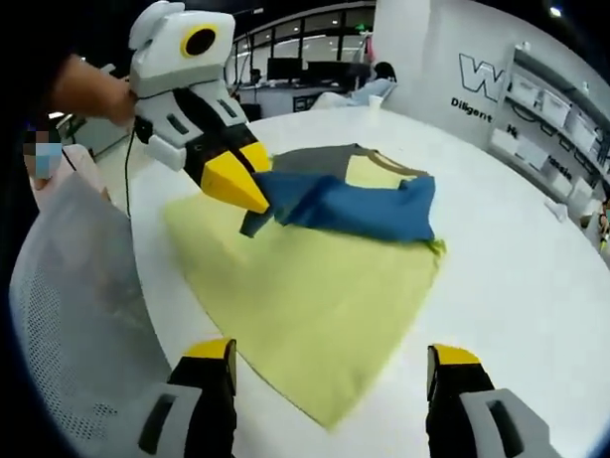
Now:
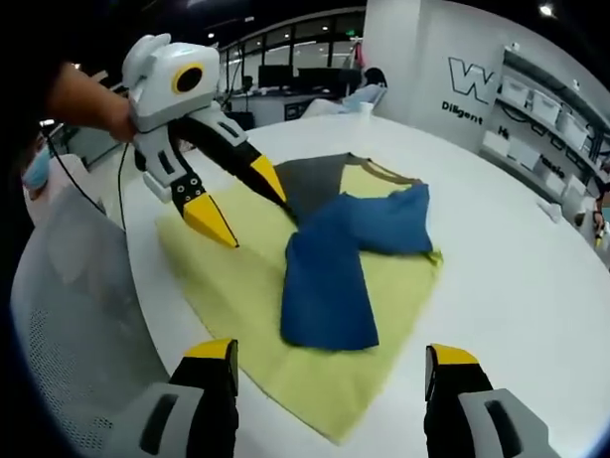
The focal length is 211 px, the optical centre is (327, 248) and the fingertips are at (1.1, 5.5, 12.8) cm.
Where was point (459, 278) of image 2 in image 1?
[461, 270]
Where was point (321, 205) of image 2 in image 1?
[324, 193]
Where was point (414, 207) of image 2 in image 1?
[419, 198]
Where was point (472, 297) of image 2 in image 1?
[474, 289]
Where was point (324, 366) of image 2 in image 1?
[321, 352]
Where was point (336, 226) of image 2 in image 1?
[338, 214]
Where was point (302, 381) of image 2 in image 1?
[298, 366]
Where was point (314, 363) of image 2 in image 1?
[311, 348]
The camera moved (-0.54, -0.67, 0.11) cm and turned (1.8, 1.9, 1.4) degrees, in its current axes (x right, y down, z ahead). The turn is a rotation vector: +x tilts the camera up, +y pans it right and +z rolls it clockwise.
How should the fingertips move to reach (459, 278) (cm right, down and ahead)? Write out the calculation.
Match in image 1: (461, 270)
Lens distortion: too large to triangulate
Depth by eye ≈ 23.0 cm
Right of the camera ≈ 16.9 cm
Down from the camera ≈ 3.9 cm
Offset = (right, down, depth) - fingertips = (16.9, 3.9, 23.0) - (1.1, 5.5, 12.8) = (15.8, -1.6, 10.2) cm
Would closing now pinch that exact spot? no
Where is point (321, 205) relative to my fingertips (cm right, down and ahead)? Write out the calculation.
Match in image 1: (324, 193)
Lens distortion: small
With the camera's turn undone = (324, 193) rotated by (-1.8, -1.9, -1.4) degrees = (316, 200)
Parallax in x = 316 - 321 = -5 px, too small to triangulate
Depth by eye ≈ 30.0 cm
Right of the camera = (x - centre x) * depth / focal length = (321 - 327) * 30.0 / 211 = -0.9 cm
Down from the camera = (y - centre y) * depth / focal length = (205 - 248) * 30.0 / 211 = -6.1 cm
Offset = (right, down, depth) - fingertips = (-0.9, -6.1, 30.0) - (1.1, 5.5, 12.8) = (-2.0, -11.6, 17.2) cm
Would closing now pinch that exact spot? no
